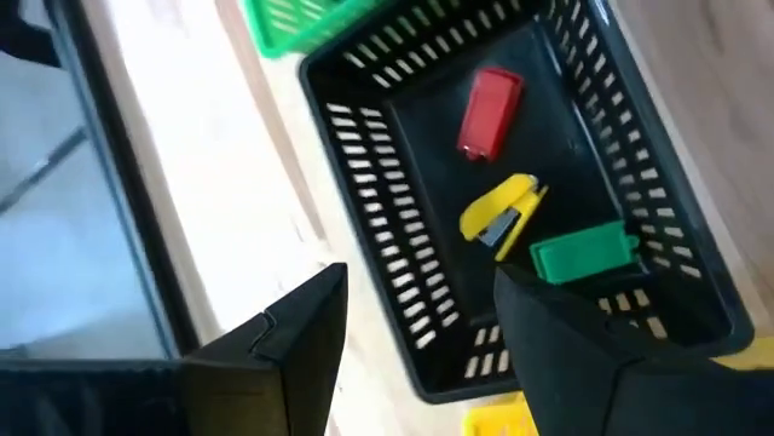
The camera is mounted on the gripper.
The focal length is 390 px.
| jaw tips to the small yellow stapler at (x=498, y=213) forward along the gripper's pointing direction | 6.6 cm |
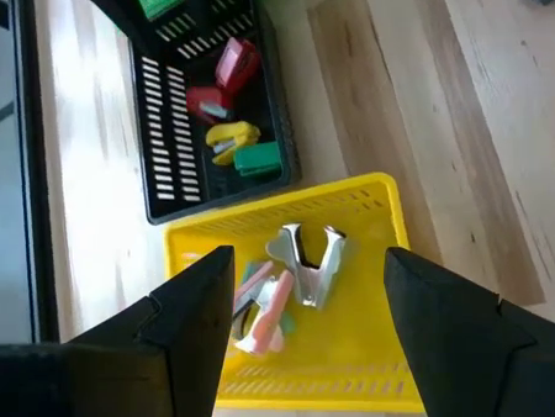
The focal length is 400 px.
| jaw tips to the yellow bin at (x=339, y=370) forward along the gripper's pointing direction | 9.7 cm |
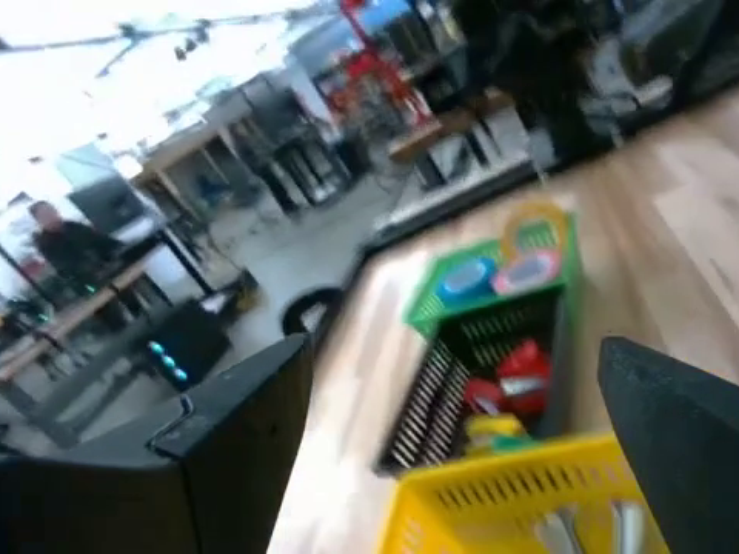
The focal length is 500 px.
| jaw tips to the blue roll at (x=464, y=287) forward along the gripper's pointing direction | 31.9 cm |
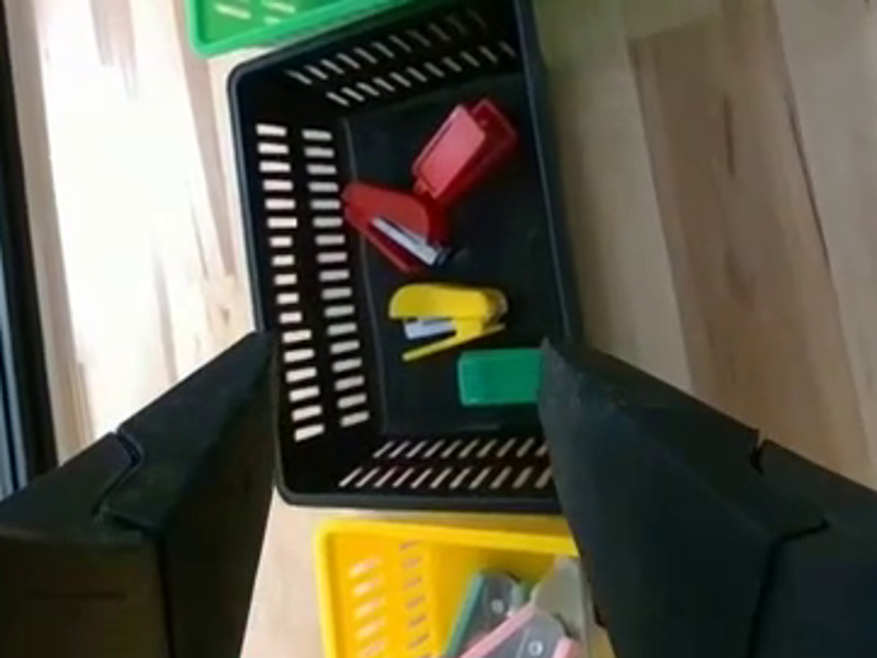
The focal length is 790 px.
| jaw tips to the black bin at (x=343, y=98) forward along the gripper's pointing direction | 20.3 cm |
